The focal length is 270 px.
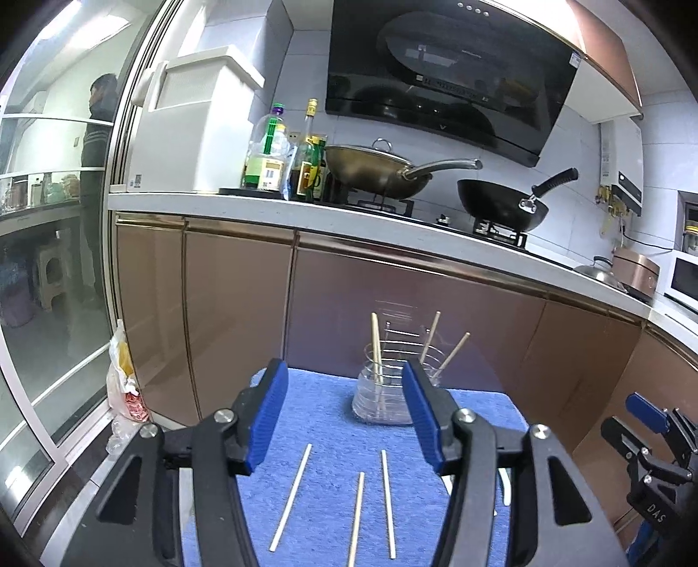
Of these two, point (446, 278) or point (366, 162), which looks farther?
point (366, 162)

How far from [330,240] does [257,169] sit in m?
0.336

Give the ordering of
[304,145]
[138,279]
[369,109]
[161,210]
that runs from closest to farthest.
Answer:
[161,210], [138,279], [304,145], [369,109]

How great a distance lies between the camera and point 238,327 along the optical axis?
21.55 inches

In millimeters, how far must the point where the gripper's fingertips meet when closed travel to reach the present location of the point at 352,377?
460

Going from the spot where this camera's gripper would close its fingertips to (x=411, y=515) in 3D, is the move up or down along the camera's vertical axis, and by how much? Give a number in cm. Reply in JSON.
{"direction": "down", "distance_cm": 26.6}

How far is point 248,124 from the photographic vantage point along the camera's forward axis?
1.898ft

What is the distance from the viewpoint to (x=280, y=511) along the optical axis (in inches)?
9.77

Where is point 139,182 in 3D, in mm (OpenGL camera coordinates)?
(-493, 264, -457)

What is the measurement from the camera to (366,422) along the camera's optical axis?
0.438 m

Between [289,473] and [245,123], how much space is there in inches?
30.27

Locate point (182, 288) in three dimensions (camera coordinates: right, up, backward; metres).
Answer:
(-0.371, 0.011, -0.530)

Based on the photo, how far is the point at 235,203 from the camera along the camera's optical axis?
17.97 inches

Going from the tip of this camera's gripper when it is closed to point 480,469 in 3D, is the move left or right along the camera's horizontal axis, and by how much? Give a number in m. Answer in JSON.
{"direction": "right", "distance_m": 0.035}

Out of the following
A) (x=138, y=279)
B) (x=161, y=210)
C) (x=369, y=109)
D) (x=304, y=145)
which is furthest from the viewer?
(x=369, y=109)

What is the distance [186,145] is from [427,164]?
0.528 m

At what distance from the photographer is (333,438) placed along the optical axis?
39.3cm

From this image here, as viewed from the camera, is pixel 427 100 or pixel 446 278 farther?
pixel 427 100

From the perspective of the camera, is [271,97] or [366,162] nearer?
[366,162]

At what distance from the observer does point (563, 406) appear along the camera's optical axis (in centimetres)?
57.7

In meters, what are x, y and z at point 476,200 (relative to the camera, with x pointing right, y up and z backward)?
(0.379, 0.271, -0.680)

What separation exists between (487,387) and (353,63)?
105.5 centimetres

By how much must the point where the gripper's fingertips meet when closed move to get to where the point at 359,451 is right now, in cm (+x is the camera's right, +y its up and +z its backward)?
(2.2, -21.6, -24.2)

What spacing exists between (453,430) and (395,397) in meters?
0.368

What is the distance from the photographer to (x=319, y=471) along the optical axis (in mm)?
326

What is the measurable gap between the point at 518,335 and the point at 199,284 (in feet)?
2.358

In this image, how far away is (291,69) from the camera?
2.670 ft
